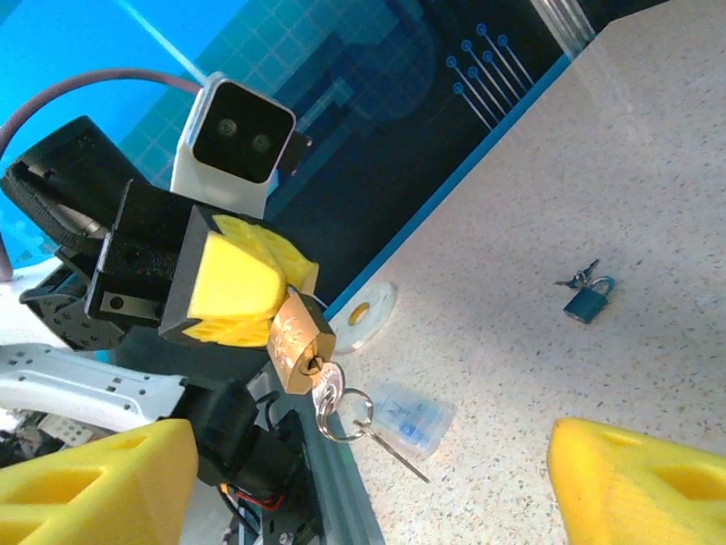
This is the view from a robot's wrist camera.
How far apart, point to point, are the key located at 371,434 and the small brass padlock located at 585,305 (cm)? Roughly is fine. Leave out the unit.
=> 22
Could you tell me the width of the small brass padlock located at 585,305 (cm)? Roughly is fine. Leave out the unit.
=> 2
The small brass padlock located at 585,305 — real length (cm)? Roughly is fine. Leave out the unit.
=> 4
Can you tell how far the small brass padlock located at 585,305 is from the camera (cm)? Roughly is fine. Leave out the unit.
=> 34
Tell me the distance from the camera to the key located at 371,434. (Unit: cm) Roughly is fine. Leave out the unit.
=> 42
